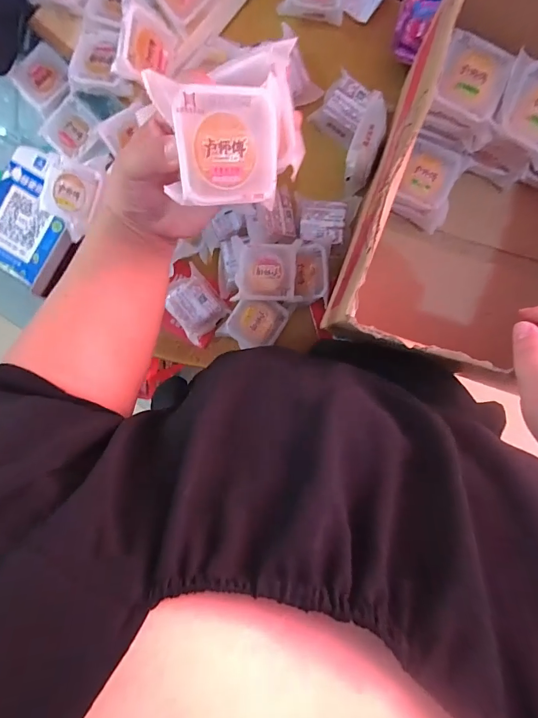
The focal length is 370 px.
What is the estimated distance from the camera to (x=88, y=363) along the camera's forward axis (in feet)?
0.993

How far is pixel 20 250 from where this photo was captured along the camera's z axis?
528mm

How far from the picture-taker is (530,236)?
496 millimetres

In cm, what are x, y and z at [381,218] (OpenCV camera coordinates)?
(8.7, -10.9, 28.3)

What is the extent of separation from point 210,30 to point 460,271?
45.3cm

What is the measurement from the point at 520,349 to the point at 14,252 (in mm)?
628

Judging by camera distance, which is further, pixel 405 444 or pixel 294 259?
pixel 294 259

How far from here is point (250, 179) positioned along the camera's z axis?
10.19 inches

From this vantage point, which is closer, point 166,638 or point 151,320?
point 166,638

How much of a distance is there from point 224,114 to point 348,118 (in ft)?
1.008

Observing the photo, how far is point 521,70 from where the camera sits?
1.166 ft

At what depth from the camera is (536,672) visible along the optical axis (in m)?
0.139

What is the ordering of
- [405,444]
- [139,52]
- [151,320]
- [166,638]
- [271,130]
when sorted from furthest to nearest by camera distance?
[139,52] > [151,320] > [271,130] > [405,444] > [166,638]

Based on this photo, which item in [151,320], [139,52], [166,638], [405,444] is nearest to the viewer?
[166,638]

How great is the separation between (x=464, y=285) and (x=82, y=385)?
46.3 cm

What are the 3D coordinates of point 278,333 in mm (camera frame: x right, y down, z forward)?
(13, -34, 487)

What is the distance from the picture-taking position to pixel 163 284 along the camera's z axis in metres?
0.356

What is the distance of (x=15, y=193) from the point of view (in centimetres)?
52.4

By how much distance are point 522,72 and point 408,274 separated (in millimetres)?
221

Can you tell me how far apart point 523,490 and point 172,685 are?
0.623 ft

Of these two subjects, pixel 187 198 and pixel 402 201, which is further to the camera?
pixel 402 201

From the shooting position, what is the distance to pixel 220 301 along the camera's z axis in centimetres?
49.7

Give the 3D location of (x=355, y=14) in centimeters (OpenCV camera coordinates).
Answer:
(11.7, -46.6, 49.4)
